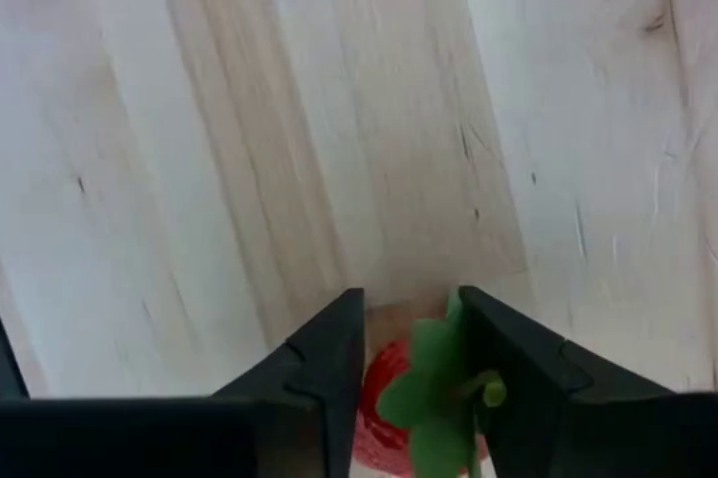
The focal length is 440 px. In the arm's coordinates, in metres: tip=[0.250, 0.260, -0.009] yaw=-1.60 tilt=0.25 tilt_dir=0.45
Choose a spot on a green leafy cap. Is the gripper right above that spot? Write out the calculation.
Green leafy cap: at (420, 391)
Where the gripper would land: (419, 310)
Offset right in the picture ≈ 0.001 m
Offset up in the picture ≈ -0.010 m
Picture right, in the arm's axes = (cos(yaw), sin(yaw)) = (cos(-1.60), sin(-1.60)) = (-0.029, -1.000)
Picture up, in the arm's axes = (-sin(yaw), cos(yaw)) = (1.000, -0.029)
Move = offset right × picture right + offset up × picture up = 0.001 × (-0.029, -1.000) + (-0.010) × (1.000, -0.029) = (-0.010, -0.001) m
Target = tip + move = (0.250, 0.260) + (-0.010, -0.001) = (0.240, 0.259) m
Length of the move = √((-0.010)² + (-0.001)²) = 0.010 m
Lined up (within 0.02 m)? 0.010 < 0.02, so yes
